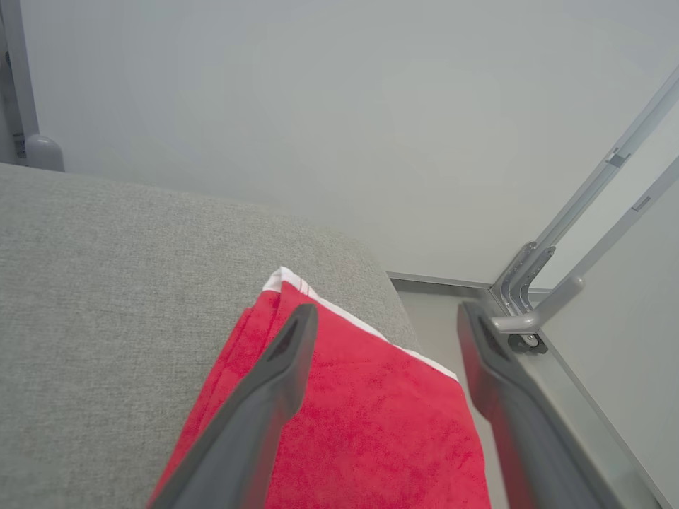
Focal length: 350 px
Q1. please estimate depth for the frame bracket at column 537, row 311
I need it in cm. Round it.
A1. 76 cm.

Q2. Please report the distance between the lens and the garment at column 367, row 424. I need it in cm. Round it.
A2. 13 cm.

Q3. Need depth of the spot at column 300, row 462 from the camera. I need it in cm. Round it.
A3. 11 cm.

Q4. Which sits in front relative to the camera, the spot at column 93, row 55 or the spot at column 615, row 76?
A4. The spot at column 93, row 55.

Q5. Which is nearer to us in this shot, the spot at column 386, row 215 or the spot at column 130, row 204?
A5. The spot at column 130, row 204.

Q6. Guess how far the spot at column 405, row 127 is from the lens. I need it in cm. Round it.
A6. 57 cm.

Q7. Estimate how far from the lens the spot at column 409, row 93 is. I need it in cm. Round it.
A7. 54 cm.

